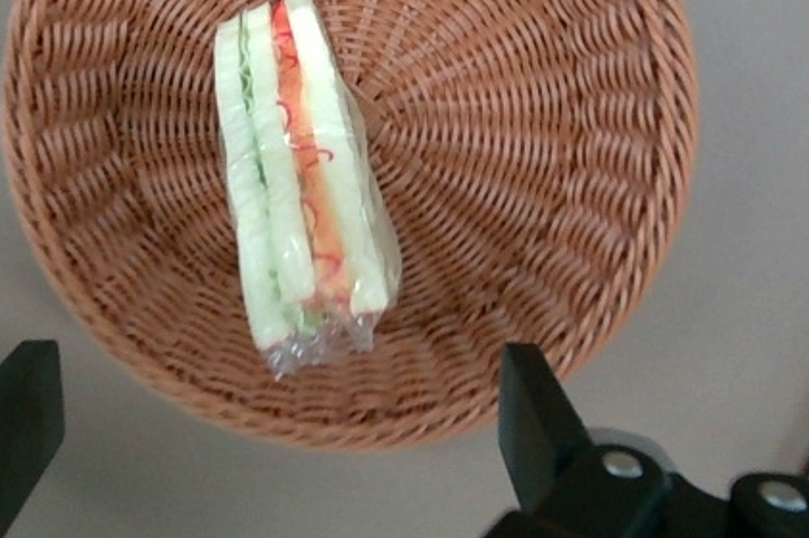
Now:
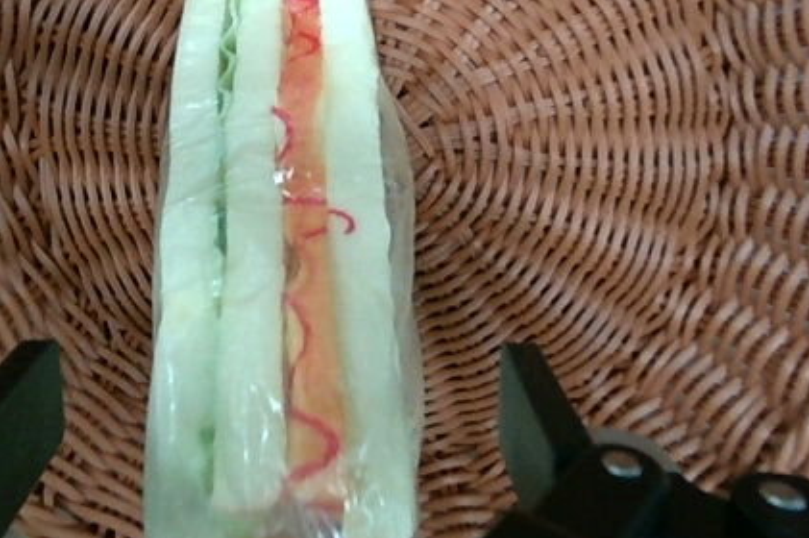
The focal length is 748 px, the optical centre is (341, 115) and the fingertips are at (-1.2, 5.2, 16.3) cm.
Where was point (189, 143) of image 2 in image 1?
[234, 130]
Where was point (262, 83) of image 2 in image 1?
[268, 89]
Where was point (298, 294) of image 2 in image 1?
[308, 196]
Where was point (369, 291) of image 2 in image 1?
[345, 184]
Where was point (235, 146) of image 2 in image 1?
[260, 126]
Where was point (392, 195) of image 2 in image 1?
[351, 135]
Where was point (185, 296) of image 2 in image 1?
[248, 209]
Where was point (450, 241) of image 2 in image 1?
[410, 169]
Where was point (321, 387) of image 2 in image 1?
[327, 237]
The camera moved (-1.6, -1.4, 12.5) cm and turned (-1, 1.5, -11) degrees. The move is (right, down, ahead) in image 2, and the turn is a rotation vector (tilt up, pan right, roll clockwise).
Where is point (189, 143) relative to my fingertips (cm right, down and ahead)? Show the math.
In image 1: (234, 130)
Lens distortion: small
With the camera's turn undone = (234, 130) rotated by (1, -1.5, 11) degrees = (214, 94)
Disparity in y = 94 - 143 = -49 px
Pixels from centre = 94 - 115 = -21 px
Depth = (focal length * move down - pixels from centre * move ahead) / disparity = (748 * (-1.4) - (-21) * 12.5) / (-49) = (-1047.2 - (-262.5)) / (-49) = -784.7 / (-49) = 16.0 cm
Right of the camera = (x - centre x) * depth / focal length = (189 - 341) * 16.0 / 748 = -3.3 cm
Down from the camera = (y - centre y) * depth / focal length = (143 - 115) * 16.0 / 748 = 0.6 cm
From the fingertips = (right, down, depth) - fingertips = (-3.3, 0.6, 16.0) - (-1.2, 5.2, 16.3) = (-2.1, -4.6, -0.3) cm
Between the fingers? no
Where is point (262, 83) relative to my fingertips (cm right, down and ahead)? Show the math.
In image 1: (268, 89)
Lens distortion: small
With the camera's turn undone = (268, 89) rotated by (1, -1.5, 11) degrees = (256, 61)
Disparity in y = 61 - 83 = -22 px
Pixels from centre = 61 - 115 = -54 px
Depth = (focal length * move down - pixels from centre * move ahead) / disparity = (748 * (-1.4) - (-54) * 12.5) / (-22) = (-1047.2 - (-675)) / (-22) = -372.2 / (-22) = 16.9 cm
Right of the camera = (x - centre x) * depth / focal length = (262 - 341) * 16.9 / 748 = -1.8 cm
Down from the camera = (y - centre y) * depth / focal length = (83 - 115) * 16.9 / 748 = -0.7 cm
From the fingertips = (right, down, depth) - fingertips = (-1.8, -0.7, 16.9) - (-1.2, 5.2, 16.3) = (-0.6, -5.9, 0.6) cm
Between the fingers? no
